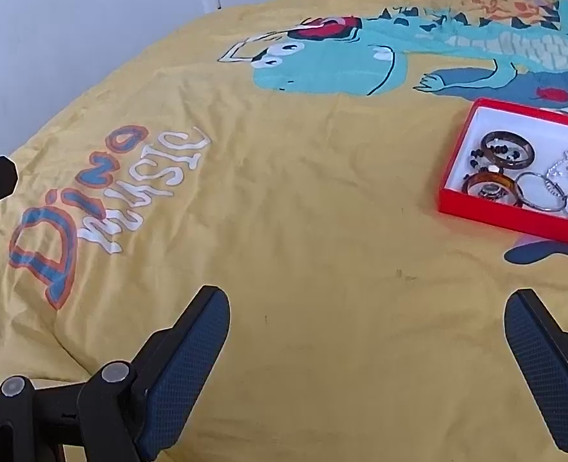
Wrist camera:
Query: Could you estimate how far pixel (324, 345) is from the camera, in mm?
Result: 337
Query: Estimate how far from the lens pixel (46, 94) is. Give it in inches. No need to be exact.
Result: 60
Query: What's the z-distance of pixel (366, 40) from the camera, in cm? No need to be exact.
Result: 81
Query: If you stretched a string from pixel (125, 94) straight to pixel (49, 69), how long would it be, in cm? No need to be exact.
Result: 102
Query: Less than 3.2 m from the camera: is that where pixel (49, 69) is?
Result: Yes.
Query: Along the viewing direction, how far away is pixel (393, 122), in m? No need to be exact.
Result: 0.55
